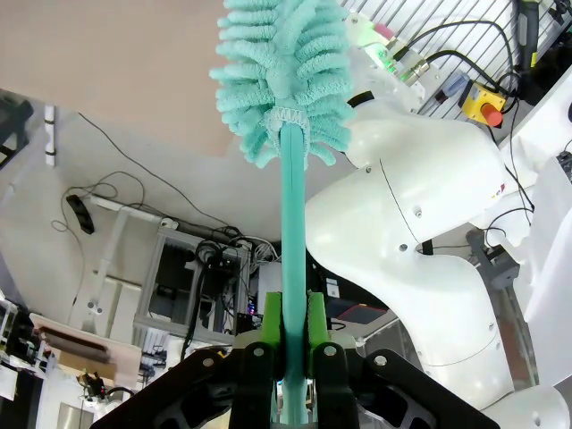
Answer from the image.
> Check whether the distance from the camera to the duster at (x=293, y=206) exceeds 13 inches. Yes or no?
no
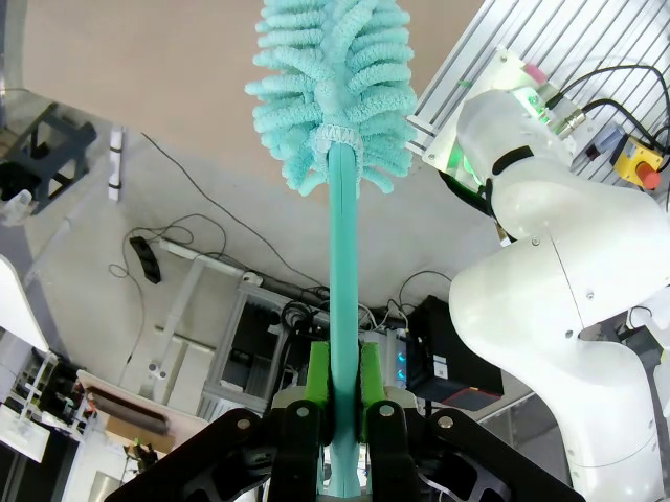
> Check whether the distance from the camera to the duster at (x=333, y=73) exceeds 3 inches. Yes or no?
yes
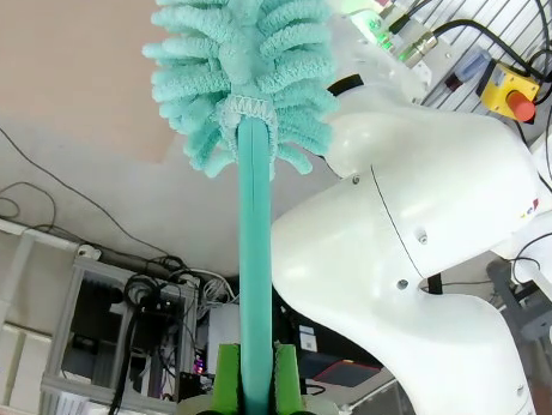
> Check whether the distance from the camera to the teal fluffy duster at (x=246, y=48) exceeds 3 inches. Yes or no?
yes
